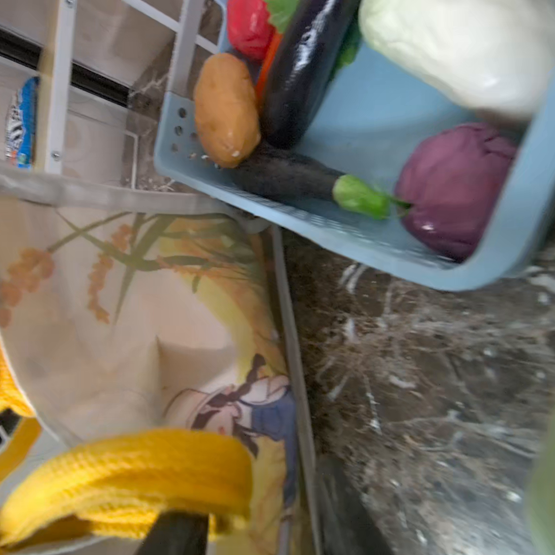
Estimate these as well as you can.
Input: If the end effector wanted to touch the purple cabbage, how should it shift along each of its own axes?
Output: 3.0 inches right / 2.4 inches up / 2.9 inches forward
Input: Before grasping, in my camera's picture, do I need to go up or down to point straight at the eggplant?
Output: up
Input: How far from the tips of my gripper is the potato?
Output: 9.0 inches
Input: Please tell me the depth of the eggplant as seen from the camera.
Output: 8.5 inches
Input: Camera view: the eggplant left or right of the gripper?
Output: right
